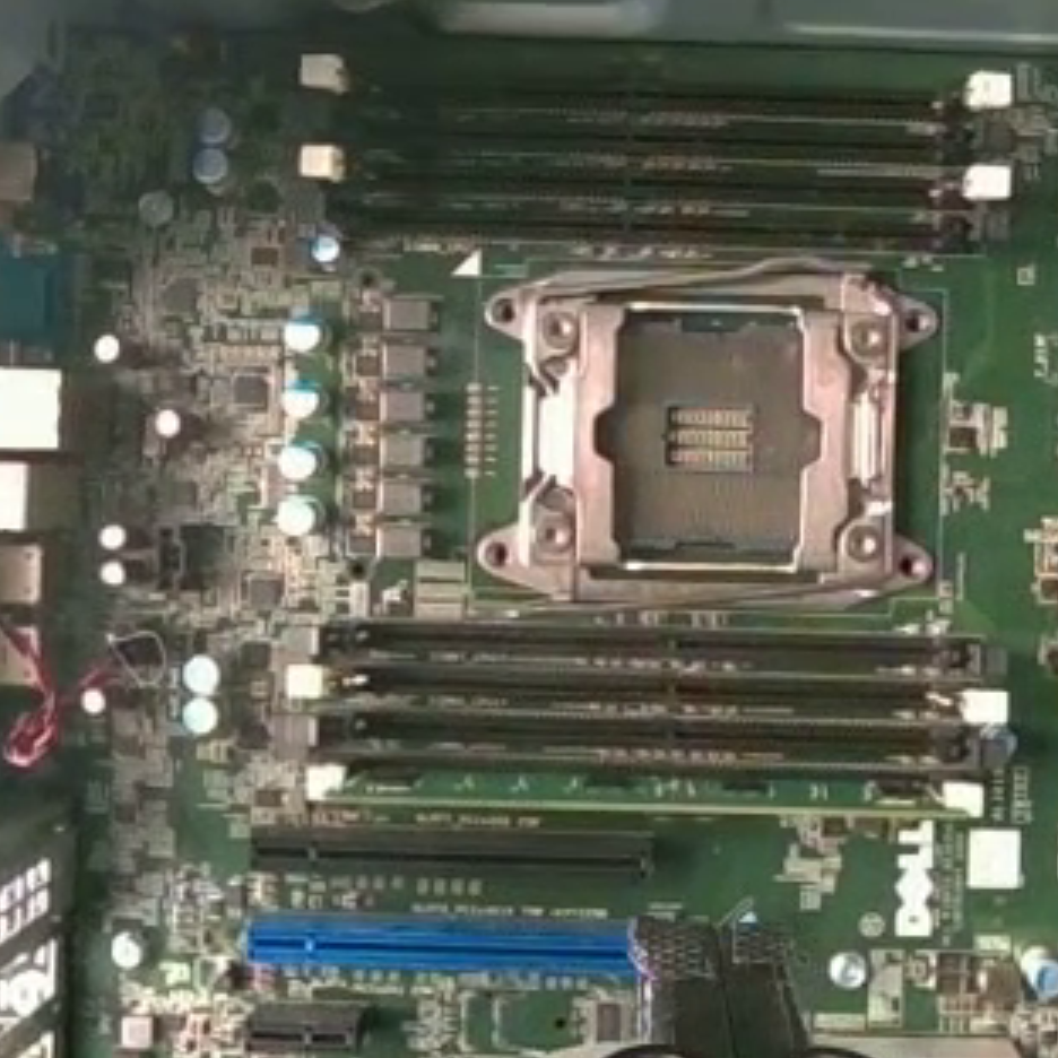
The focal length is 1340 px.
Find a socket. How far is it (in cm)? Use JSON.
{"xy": [710, 435], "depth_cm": 30.8}
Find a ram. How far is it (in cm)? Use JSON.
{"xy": [656, 791], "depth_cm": 30.8}
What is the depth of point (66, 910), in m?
0.304
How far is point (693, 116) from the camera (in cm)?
31.0
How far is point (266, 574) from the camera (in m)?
0.310
